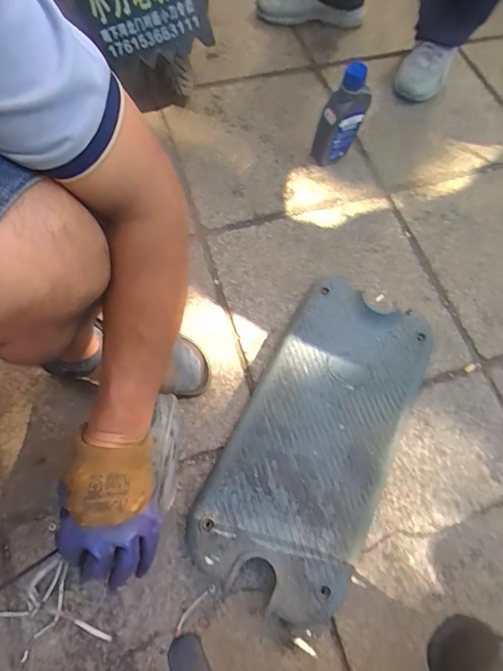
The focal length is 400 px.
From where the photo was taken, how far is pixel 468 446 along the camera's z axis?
0.662m

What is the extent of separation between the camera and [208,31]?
2.059 ft

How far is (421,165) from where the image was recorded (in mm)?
928

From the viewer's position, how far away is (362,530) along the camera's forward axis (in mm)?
572

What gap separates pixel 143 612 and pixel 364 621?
0.311 m

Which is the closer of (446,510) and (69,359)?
(69,359)

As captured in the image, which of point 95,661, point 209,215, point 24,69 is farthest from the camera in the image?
point 209,215

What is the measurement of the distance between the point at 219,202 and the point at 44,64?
2.082ft

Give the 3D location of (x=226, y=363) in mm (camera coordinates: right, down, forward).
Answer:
(-43, 49, 687)

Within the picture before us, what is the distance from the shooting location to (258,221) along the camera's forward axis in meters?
0.796

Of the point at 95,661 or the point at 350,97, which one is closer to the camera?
the point at 95,661

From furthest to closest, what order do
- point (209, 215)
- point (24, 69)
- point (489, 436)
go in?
point (209, 215)
point (489, 436)
point (24, 69)

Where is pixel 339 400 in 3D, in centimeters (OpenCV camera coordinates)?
(14.4, 10.6, 64.7)

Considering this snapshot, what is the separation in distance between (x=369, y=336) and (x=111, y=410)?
1.520 ft

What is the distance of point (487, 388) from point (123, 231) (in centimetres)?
68.2

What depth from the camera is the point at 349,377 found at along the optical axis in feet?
2.161

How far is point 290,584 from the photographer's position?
1.766 feet

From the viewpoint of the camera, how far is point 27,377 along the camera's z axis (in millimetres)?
654

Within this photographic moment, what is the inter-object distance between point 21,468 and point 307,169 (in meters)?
0.772

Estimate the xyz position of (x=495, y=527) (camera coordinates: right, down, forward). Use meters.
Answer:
(0.374, 0.294, 0.609)

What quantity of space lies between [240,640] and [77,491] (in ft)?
1.189

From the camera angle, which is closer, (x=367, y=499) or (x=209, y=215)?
(x=367, y=499)

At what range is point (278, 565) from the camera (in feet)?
1.792
